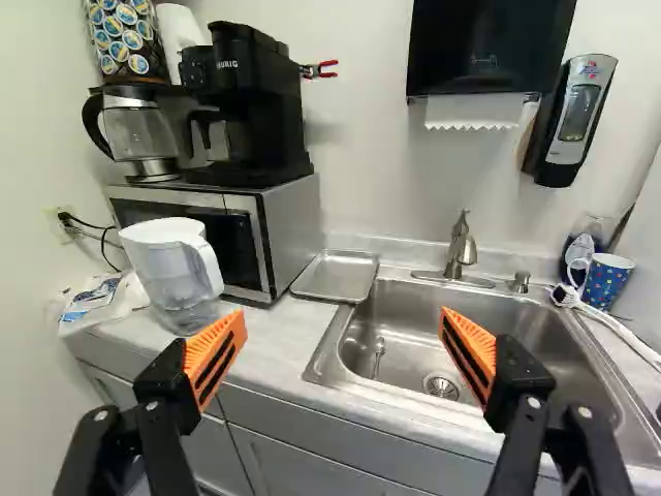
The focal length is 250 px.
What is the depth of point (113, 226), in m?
0.740
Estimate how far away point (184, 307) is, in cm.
56.3
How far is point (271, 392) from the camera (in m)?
0.487
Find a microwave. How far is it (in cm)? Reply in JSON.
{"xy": [264, 235], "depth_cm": 57.8}
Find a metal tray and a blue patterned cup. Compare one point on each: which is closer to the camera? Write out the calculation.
Metal tray: at (341, 274), depth ~ 84.9 cm
Blue patterned cup: at (609, 273), depth ~ 59.5 cm
Depths: 59.5 < 84.9
Answer: blue patterned cup
